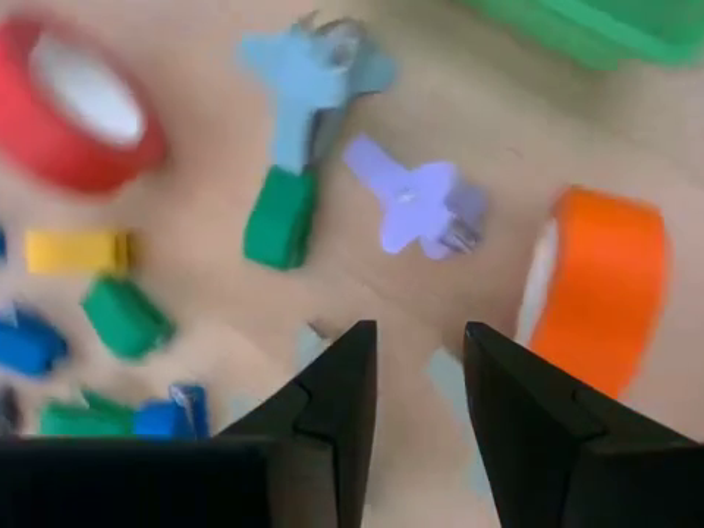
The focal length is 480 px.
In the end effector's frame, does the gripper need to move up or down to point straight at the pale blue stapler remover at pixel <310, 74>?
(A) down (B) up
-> (B)
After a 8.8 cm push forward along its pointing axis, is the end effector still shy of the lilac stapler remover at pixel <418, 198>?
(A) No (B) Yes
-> (A)
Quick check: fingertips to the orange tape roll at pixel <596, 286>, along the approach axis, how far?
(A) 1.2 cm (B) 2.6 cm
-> (A)
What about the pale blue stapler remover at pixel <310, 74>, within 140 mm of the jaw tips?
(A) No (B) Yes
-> (B)
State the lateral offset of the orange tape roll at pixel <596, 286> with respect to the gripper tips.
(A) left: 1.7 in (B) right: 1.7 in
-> (B)
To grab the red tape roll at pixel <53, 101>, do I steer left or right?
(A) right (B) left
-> (B)
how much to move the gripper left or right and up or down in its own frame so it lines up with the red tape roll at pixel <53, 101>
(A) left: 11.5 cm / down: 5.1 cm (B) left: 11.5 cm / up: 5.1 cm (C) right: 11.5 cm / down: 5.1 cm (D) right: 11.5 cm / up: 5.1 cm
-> (B)
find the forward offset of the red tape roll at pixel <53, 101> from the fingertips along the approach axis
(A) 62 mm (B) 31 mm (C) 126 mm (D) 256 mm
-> (A)
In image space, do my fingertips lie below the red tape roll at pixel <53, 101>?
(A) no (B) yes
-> (B)
